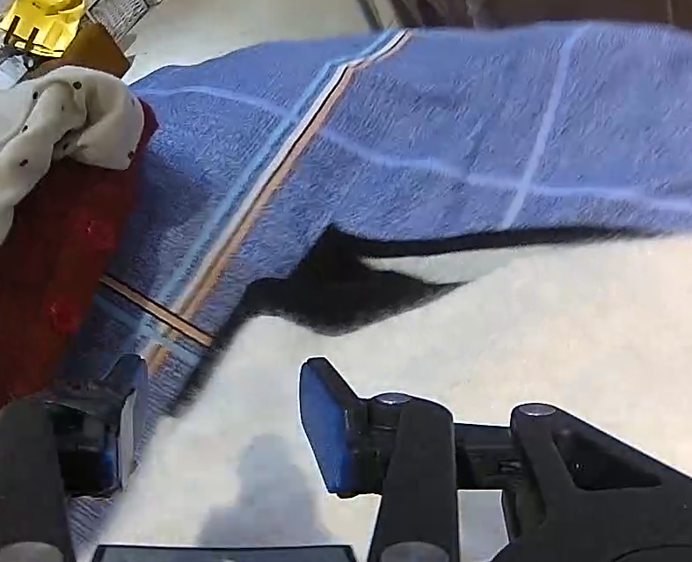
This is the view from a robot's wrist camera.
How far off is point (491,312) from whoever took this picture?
approximately 12.0 inches
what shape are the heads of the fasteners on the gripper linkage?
They're round.
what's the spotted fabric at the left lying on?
It's lying on a dark red piece of fabric.
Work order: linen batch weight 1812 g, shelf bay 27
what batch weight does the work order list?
1812 g
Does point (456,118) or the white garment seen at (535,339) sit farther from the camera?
point (456,118)
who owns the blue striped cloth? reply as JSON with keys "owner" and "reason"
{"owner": null, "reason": "can't tell who owns it from a photo"}
